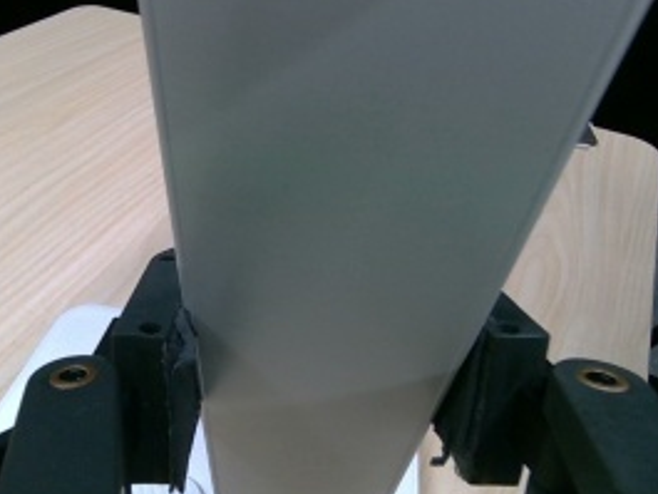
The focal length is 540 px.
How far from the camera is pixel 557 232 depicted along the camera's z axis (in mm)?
355

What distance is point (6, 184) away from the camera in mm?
336

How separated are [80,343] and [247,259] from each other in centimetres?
21.5

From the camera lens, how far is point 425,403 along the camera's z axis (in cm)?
8.7

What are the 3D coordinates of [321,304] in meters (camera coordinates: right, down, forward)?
(-0.001, 0.008, 0.075)

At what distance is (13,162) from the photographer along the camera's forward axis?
1.169 ft

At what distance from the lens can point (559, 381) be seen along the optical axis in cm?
7.4

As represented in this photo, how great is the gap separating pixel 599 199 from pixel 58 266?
1.142 feet

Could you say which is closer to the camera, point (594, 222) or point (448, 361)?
point (448, 361)

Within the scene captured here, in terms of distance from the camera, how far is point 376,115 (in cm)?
5.6

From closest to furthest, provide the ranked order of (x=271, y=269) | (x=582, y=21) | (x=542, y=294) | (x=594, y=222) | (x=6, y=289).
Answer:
(x=582, y=21) < (x=271, y=269) < (x=6, y=289) < (x=542, y=294) < (x=594, y=222)

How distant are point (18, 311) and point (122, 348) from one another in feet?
0.759

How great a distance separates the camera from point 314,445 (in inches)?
3.82

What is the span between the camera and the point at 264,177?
6.3 cm

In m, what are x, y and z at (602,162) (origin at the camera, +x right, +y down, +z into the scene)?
(0.197, -0.061, 0.423)

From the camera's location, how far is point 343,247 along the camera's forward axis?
6.8 cm

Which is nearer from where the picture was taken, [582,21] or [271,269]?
[582,21]

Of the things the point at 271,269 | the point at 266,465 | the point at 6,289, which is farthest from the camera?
the point at 6,289

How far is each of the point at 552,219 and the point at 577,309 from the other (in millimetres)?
79

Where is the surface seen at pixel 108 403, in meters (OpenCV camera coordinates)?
(-0.026, 0.019, 0.061)

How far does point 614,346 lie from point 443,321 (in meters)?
0.250

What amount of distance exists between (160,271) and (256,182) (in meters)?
0.039

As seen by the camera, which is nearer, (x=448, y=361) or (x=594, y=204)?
(x=448, y=361)
